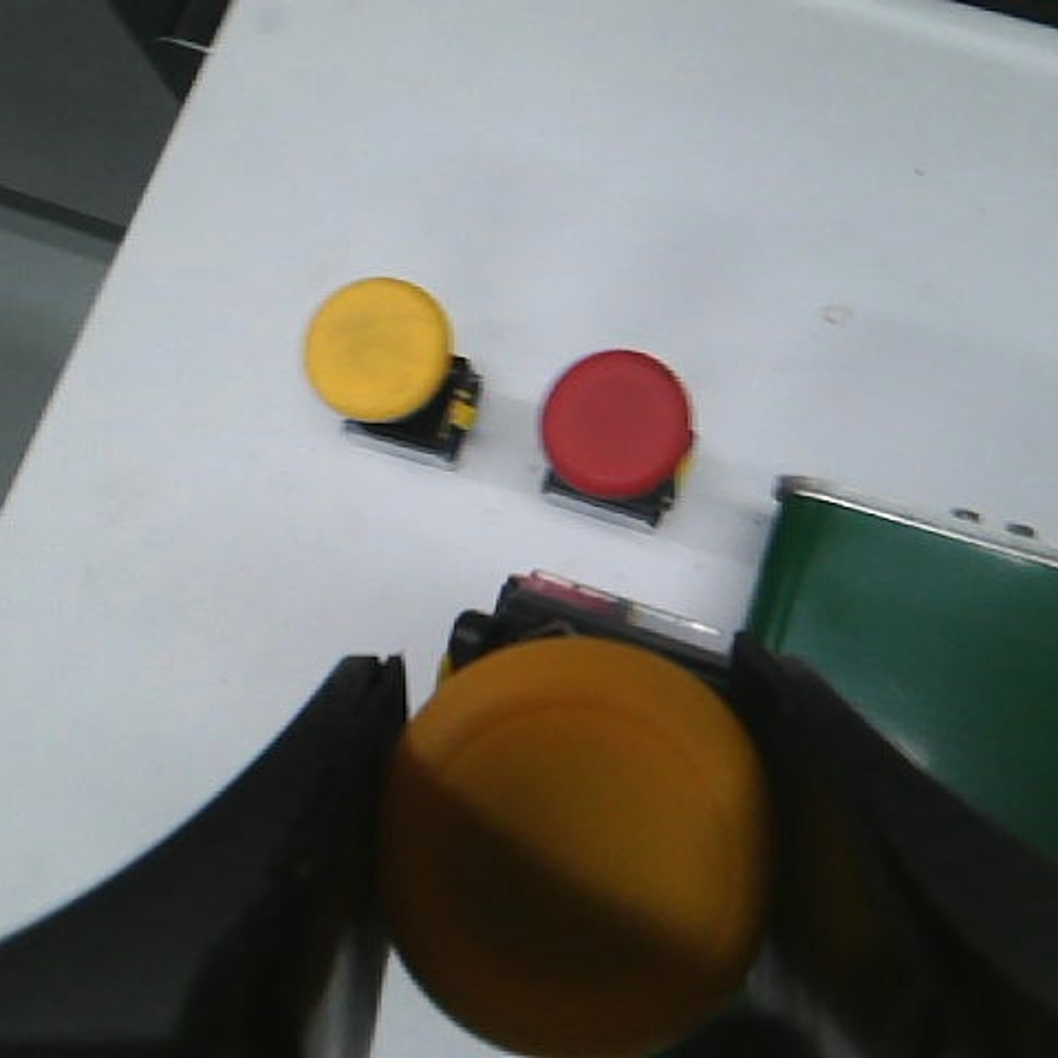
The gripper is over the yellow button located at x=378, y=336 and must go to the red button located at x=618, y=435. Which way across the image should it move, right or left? Right.
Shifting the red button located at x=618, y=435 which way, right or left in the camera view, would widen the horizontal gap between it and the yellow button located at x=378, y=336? Right.
